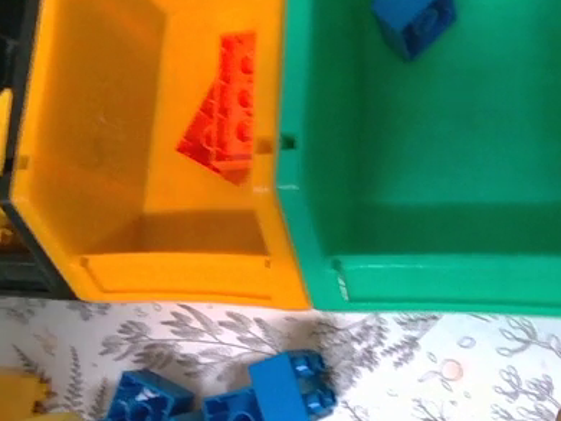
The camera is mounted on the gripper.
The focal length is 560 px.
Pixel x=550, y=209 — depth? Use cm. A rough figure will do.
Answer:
Around 23 centimeters.
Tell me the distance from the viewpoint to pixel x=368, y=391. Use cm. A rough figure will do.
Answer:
Around 25 centimeters.
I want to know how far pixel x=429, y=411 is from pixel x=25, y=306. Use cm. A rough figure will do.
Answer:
Around 24 centimeters.
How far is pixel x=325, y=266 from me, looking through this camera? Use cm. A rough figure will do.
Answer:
Around 21 centimeters.
